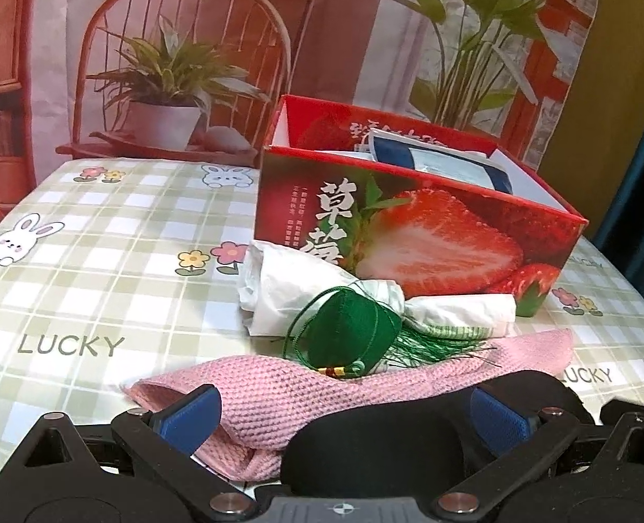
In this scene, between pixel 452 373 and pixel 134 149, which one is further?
pixel 134 149

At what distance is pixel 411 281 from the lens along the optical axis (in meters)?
0.34

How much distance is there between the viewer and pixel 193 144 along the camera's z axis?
0.66 meters

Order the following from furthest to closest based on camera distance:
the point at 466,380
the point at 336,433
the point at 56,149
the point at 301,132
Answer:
the point at 56,149 → the point at 301,132 → the point at 466,380 → the point at 336,433

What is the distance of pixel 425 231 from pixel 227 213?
0.24 metres

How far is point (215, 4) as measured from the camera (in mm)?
522

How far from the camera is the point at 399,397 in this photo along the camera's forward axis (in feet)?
0.76

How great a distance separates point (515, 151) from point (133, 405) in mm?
730

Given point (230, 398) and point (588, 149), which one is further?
point (588, 149)

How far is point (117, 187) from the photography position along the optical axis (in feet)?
1.50

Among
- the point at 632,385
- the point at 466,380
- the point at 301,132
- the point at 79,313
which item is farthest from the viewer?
the point at 301,132

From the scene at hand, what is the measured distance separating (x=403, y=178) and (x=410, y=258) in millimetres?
75

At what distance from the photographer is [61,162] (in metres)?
0.66

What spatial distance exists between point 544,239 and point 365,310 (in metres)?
0.20

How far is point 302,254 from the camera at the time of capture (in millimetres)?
308

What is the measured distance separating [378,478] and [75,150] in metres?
0.79

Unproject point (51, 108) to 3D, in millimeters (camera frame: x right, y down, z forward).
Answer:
(-536, -315, 591)

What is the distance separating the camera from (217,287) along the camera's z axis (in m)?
0.33

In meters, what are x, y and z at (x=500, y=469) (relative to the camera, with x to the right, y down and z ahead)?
(0.036, 0.041, 0.064)

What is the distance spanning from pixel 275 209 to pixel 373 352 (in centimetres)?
13.4

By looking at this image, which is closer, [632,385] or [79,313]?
[79,313]

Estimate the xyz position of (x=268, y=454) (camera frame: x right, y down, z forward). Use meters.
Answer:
(-0.031, 0.108, 0.200)

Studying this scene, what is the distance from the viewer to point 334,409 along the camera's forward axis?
0.22m
